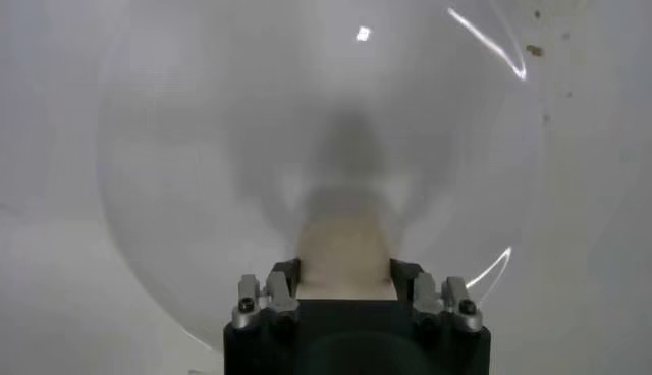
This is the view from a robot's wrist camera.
<question>Where along the depth axis is pixel (512,247), counting from the camera?</question>
<answer>About 26.5 cm.</answer>
<question>Depth estimate for pixel (189,350), please.</question>
<answer>About 25.0 cm.</answer>
<question>I'm wondering how far pixel (514,163) is from pixel (123,254).</question>
<answer>About 30.2 cm.</answer>
<question>What's the z-distance of pixel (312,48) from the camera?</question>
<answer>About 24.5 cm.</answer>
<question>Find the distance between pixel (531,67) and the camera.</question>
<answer>About 27.0 cm.</answer>
<question>Let me check the distance from pixel (294,202) to pixel (512,247).</question>
<answer>About 17.7 cm.</answer>
